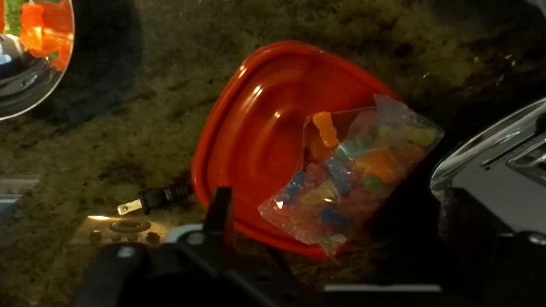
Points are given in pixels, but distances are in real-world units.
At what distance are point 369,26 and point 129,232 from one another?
25.1cm

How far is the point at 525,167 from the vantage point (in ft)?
0.83

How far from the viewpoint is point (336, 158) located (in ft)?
0.94

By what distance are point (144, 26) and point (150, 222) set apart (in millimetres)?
155

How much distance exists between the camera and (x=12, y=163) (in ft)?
0.96

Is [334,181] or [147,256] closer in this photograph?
[147,256]

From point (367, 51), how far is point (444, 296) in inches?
9.00

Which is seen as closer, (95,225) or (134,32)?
(134,32)

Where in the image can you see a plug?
(156,198)

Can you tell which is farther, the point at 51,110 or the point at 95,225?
the point at 95,225

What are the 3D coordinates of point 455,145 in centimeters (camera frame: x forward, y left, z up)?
(28.7, -13.3, 0.6)

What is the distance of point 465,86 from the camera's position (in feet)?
1.01

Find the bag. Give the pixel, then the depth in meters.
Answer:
[349,172], 0.286 meters

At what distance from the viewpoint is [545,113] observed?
265mm

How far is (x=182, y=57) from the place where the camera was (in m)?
0.28

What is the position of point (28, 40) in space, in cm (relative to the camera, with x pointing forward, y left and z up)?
(26.0, 16.5, 7.7)

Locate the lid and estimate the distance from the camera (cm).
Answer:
[259,113], 29.1 cm

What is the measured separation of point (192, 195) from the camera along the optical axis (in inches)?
12.40

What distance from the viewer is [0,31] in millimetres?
256
